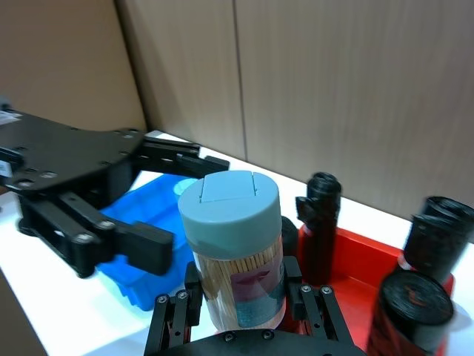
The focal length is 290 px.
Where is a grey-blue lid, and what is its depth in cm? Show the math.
Location: (229, 209)
Edge pixels: (183, 221), (279, 208)
Apparent span = sqrt((279 - 183)**2 + (221 - 208)**2) = 97 px
Actual span ~ 4.2 cm
Distance = focal length * actual span / apparent span = 290 * 4.2 / 97 = 12.6 cm
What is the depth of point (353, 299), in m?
0.377
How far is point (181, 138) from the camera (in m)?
0.869
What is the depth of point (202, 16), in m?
0.600
